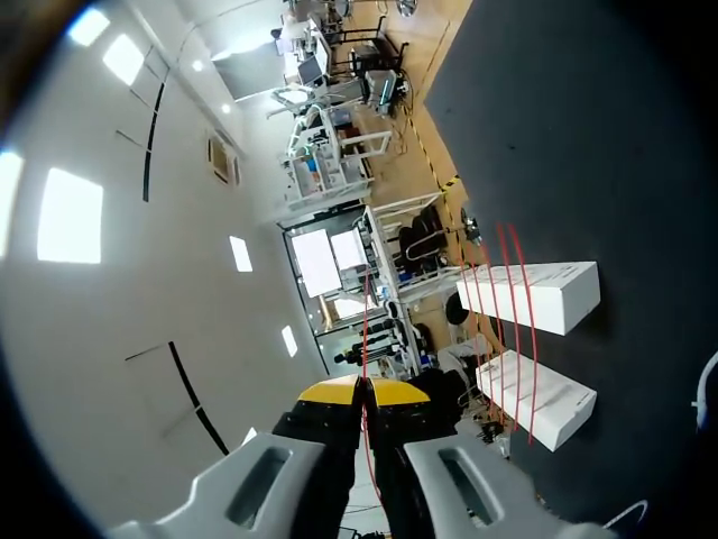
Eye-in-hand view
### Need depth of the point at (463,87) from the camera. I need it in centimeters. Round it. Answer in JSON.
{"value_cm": 33}

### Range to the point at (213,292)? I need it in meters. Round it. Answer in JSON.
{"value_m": 2.41}

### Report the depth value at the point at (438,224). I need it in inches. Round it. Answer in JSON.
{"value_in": 92}

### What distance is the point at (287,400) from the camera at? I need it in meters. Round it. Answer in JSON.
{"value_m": 3.45}

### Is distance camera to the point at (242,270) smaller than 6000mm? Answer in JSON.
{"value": true}

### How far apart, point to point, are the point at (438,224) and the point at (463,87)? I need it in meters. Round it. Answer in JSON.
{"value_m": 2.09}

